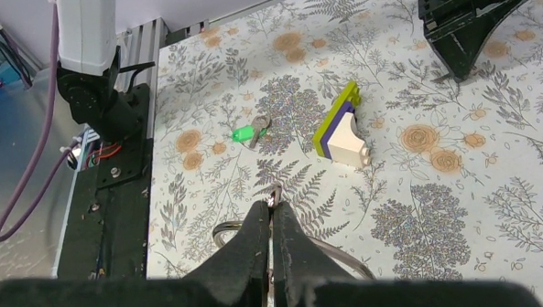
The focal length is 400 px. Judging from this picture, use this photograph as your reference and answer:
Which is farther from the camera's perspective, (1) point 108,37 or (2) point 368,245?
(1) point 108,37

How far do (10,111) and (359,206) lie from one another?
0.710 m

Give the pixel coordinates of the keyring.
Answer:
(222, 229)

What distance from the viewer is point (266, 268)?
8.7 cm

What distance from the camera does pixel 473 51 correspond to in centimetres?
42.5

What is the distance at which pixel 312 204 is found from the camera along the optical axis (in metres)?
0.430

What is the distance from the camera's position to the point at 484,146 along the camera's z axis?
0.406 m

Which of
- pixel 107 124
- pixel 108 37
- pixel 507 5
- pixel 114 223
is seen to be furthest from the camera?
pixel 107 124

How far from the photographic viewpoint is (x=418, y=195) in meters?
0.396

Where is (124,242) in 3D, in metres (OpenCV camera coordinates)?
(-0.177, 0.108, 0.478)

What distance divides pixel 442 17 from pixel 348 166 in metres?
0.181

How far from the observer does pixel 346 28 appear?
0.594 m

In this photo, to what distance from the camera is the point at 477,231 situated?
35.7 centimetres

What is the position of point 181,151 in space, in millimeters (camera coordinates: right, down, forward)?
(-123, -3, 546)

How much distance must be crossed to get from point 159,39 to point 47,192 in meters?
0.347

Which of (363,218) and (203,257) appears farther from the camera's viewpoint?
(203,257)

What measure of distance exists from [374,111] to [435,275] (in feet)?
0.686

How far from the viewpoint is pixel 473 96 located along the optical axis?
17.62 inches
